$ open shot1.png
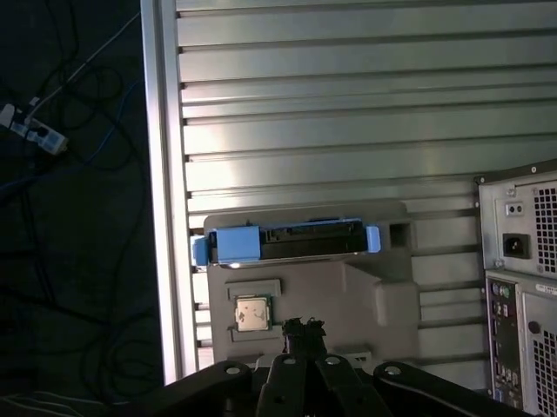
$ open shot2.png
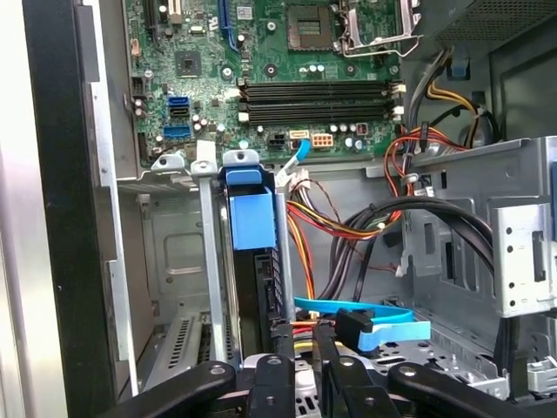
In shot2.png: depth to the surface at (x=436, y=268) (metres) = 0.297
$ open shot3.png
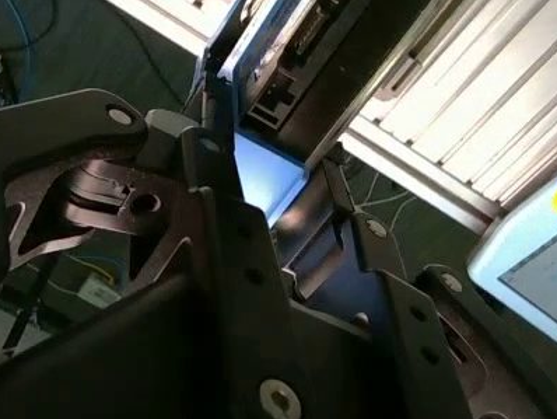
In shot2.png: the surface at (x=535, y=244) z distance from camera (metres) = 0.192
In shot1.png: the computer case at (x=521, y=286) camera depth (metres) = 0.312
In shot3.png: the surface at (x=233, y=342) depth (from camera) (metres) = 0.072
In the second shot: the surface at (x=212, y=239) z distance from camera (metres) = 0.171
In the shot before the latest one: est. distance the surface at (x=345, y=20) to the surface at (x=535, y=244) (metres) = 0.248
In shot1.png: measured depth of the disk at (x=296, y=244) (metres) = 0.215
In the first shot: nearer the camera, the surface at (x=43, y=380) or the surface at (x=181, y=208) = surface at (x=181, y=208)
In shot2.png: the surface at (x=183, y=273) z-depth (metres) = 0.319
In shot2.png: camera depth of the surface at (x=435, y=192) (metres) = 0.298
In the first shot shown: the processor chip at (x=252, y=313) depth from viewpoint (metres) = 0.346
